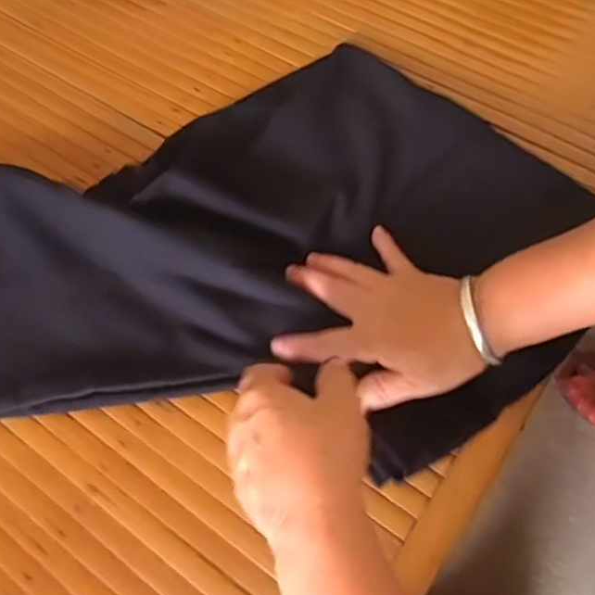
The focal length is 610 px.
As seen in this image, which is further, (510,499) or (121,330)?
(510,499)

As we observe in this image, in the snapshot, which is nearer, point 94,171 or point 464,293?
point 464,293

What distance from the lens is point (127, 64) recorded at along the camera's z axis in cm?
58.9

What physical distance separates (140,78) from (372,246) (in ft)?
0.952

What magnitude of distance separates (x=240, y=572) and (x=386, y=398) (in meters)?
0.147

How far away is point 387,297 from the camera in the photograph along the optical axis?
418mm

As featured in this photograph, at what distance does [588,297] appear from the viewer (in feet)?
1.135

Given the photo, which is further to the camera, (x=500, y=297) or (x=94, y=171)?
(x=94, y=171)

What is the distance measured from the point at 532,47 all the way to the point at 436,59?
93 mm

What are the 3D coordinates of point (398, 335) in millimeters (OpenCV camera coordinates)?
(65, 25, 397)

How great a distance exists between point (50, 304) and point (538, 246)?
1.161ft

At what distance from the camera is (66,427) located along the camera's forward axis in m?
0.435

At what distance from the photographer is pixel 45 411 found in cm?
43.4

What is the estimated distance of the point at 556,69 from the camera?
56.9 cm

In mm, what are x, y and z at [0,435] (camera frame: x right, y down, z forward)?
(-214, 99, 434)

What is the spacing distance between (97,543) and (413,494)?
0.212 meters

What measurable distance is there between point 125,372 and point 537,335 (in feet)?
0.915

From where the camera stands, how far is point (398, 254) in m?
0.452

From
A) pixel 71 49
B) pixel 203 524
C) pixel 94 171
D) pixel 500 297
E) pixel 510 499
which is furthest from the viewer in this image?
pixel 510 499

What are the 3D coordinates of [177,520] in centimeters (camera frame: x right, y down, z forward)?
(-8.1, 15.0, 40.9)

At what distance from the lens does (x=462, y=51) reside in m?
0.585

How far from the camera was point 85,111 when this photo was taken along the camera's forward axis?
56.5cm

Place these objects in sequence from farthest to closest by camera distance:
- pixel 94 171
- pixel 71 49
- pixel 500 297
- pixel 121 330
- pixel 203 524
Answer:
pixel 71 49
pixel 94 171
pixel 121 330
pixel 203 524
pixel 500 297
